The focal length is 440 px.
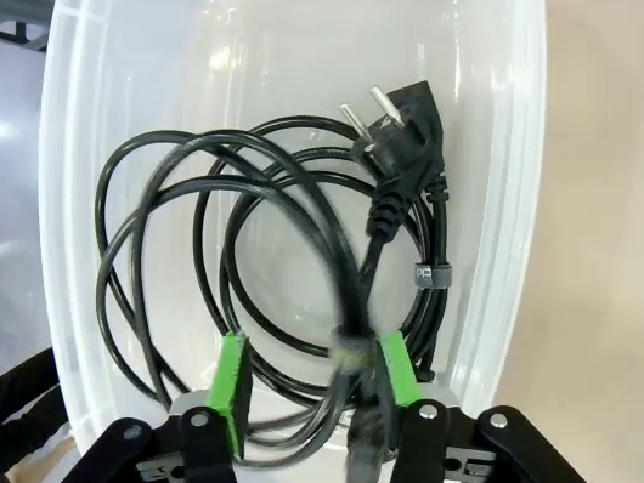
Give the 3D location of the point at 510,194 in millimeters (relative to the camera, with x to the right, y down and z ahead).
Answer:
(62, -16, 136)

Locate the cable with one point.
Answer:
[379,206]

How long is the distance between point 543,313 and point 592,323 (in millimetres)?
34

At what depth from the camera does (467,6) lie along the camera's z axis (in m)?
0.219

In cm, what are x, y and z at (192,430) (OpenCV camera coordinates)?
(-3.1, 4.5, 9.6)

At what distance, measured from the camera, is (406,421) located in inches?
3.98

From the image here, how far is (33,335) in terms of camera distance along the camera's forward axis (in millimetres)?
1748

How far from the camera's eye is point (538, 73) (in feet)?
0.408

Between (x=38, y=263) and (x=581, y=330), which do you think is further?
(x=38, y=263)

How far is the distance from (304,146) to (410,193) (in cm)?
7.9

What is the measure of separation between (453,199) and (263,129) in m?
0.116

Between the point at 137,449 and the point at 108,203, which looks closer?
the point at 137,449

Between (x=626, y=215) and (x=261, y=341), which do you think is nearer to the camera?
(x=626, y=215)

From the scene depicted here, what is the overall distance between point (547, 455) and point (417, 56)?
0.678 feet

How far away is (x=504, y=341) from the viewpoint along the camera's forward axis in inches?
5.74

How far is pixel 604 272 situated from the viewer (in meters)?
0.226

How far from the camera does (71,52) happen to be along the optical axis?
0.584 feet

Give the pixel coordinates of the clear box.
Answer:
(510, 129)

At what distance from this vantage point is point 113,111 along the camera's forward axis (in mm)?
214
